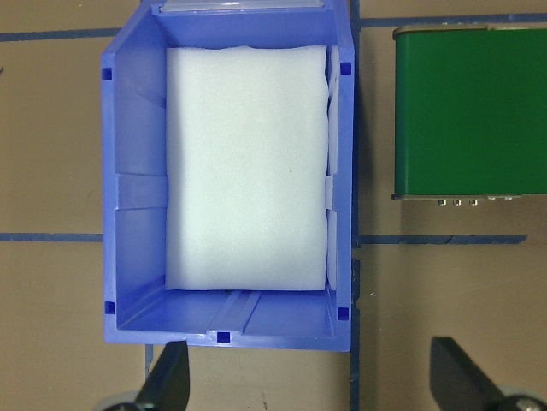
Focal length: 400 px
**depth of the spot at (x=184, y=42)**
around 41.0 centimetres

**Please report the distance between the lens and the spot at (x=1, y=235).**
around 47.6 centimetres

**Depth of the spot at (x=71, y=382) from the viewer?**
around 47.5 centimetres

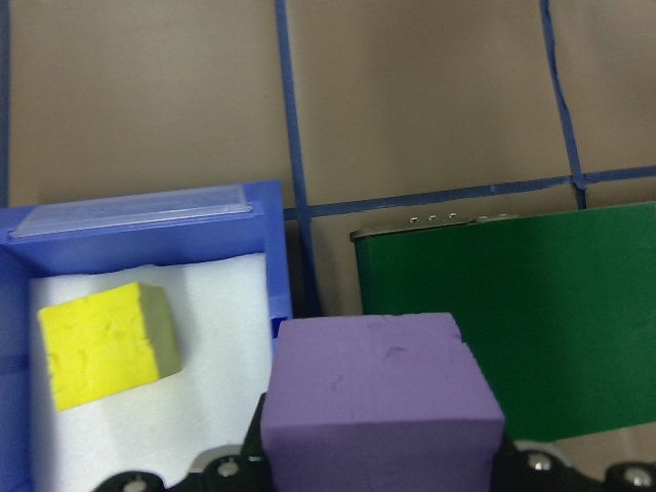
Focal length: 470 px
**depth of the spot at (x=23, y=32)**
around 40.8 centimetres

**Please report the distance between the lens and the spot at (x=330, y=86).**
around 41.5 centimetres

**Depth of the spot at (x=636, y=198) from the viewer?**
around 41.3 centimetres

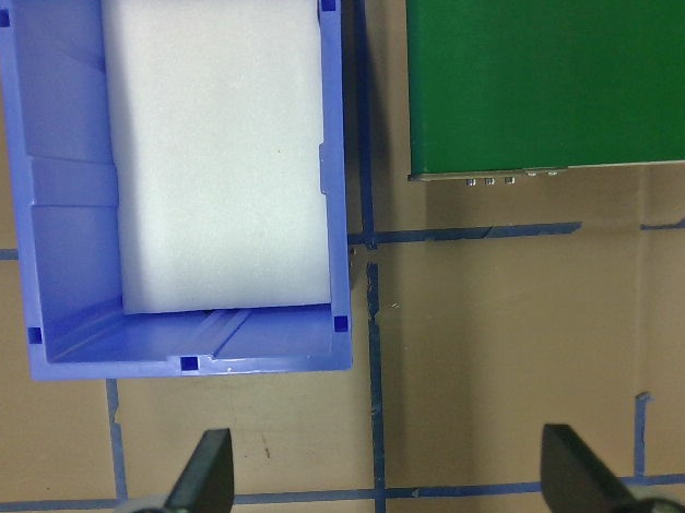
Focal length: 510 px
**depth of the spot at (x=268, y=295)**
around 41.0 centimetres

**Please report the distance between the lens and the spot at (x=105, y=342).**
around 35.4 centimetres

**Depth of the spot at (x=271, y=230) from the viewer?**
around 40.6 centimetres

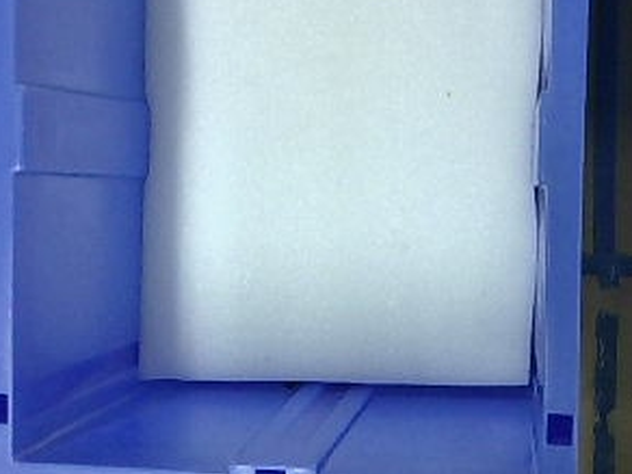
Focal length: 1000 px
**depth of the spot at (x=159, y=217)**
around 44.6 centimetres

**Please report the distance between the lens and the spot at (x=215, y=191).**
around 44.1 centimetres

**Depth of the spot at (x=94, y=327) from the viewer?**
around 40.9 centimetres

